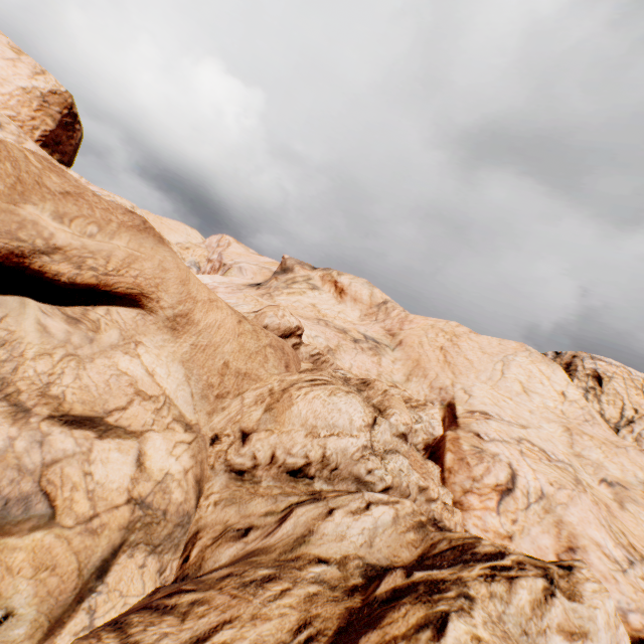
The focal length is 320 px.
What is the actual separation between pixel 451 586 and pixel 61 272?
35.0 feet

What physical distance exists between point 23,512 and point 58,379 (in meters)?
3.00

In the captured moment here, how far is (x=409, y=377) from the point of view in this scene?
22391 millimetres

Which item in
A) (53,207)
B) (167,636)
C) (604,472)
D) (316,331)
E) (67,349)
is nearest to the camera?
(167,636)

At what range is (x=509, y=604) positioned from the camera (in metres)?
3.98

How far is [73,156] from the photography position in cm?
6538

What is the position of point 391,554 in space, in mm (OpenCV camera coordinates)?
(1344, 4476, 6188)

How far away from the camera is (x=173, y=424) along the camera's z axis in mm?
9430

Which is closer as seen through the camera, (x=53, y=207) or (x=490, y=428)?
(x=53, y=207)

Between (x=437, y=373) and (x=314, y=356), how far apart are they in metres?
9.02

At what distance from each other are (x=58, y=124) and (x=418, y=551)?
82675mm

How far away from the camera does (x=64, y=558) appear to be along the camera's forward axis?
20.2 feet

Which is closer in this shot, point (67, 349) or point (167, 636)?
point (167, 636)

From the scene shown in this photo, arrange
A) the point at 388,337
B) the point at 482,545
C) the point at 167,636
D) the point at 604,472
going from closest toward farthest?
1. the point at 167,636
2. the point at 482,545
3. the point at 604,472
4. the point at 388,337

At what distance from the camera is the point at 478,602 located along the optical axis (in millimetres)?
3941

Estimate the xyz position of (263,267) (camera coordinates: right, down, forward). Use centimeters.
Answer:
(-794, -740, 4344)

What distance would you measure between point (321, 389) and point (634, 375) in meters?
78.8

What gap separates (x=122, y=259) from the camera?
374 inches

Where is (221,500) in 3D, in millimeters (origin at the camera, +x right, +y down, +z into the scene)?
(-2769, 4940, 8906)

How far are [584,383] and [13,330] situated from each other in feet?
263

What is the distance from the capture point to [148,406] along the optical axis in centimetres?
912

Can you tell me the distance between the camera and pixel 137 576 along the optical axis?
6.75 metres
